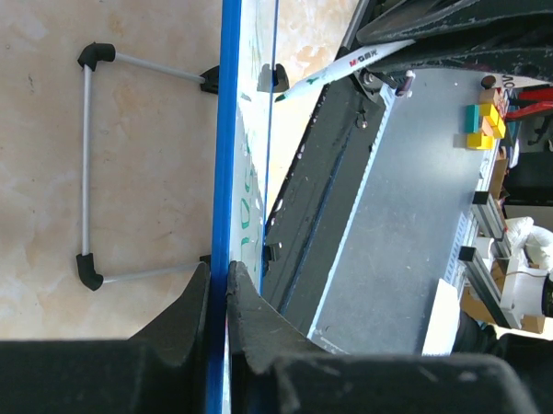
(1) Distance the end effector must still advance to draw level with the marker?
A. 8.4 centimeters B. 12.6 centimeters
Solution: B.
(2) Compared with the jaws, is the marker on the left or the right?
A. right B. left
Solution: A.
